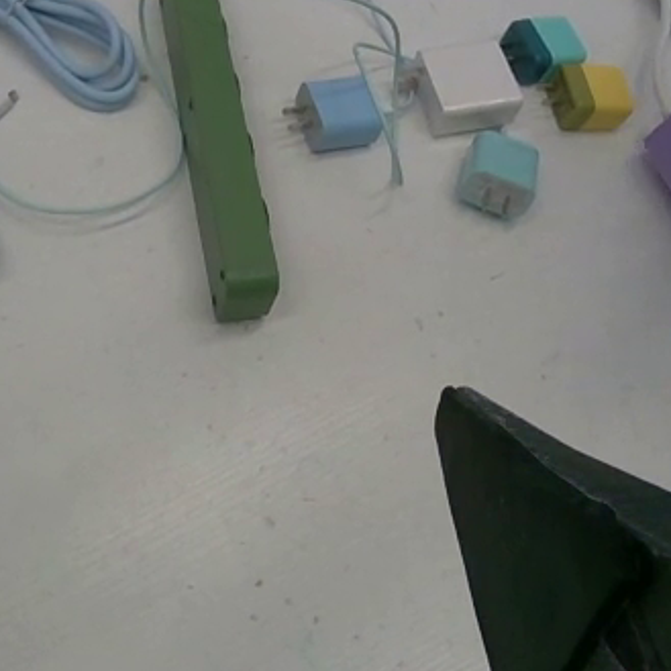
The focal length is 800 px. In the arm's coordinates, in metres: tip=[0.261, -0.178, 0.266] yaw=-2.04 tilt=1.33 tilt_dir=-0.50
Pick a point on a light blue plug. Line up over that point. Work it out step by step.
Light blue plug: pixel (502, 166)
Spot straight below the gripper: (159, 573)
Error right in the picture: about 0.196 m
Error up in the picture: about 0.231 m
Picture right, in the arm's axes = (cos(yaw), sin(yaw)) = (cos(-2.04), sin(-2.04)) = (-0.452, -0.892)
Picture up, in the arm's axes = (-sin(yaw), cos(yaw)) = (0.892, -0.452)
Move = error right * picture right + error up * picture up = 0.196 * (-0.452, -0.892) + 0.231 * (0.892, -0.452) = (0.117, -0.279) m
Target = tip + move = (0.261, -0.178) + (0.117, -0.279) = (0.378, -0.457) m
Length of the move = sqrt(0.117^2 + (-0.279)^2) = 0.303 m
Lined up already (within 0.02 m)? 0.303 >= 0.02, so no
